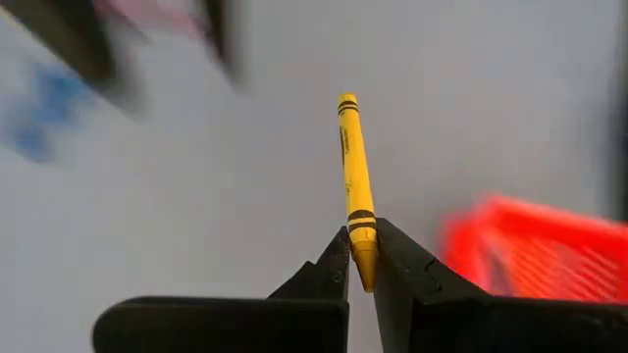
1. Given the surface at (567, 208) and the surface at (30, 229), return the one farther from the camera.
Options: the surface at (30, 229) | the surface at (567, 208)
the surface at (567, 208)
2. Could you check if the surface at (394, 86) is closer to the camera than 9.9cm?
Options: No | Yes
No
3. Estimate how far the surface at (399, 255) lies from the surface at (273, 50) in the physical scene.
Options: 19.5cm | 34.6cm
19.5cm
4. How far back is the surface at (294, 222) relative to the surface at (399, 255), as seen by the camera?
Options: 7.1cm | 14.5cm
14.5cm
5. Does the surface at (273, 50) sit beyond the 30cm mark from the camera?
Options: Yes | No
No
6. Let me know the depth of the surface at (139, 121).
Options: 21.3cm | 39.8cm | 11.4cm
21.3cm
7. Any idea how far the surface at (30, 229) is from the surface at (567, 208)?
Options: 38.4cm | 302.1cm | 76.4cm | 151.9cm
38.4cm
